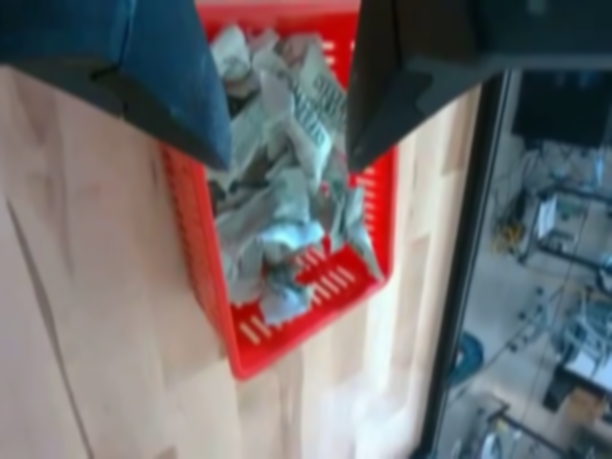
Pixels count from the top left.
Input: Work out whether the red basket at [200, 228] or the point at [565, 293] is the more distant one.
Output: the point at [565, 293]
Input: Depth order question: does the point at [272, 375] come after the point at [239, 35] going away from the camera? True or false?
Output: true
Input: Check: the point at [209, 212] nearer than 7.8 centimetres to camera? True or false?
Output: false
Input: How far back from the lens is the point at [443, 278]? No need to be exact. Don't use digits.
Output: forty-three centimetres
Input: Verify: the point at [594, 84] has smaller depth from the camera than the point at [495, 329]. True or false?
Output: true
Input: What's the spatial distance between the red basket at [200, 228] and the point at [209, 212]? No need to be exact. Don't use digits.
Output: one centimetre
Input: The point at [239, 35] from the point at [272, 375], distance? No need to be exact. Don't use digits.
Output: twenty-three centimetres
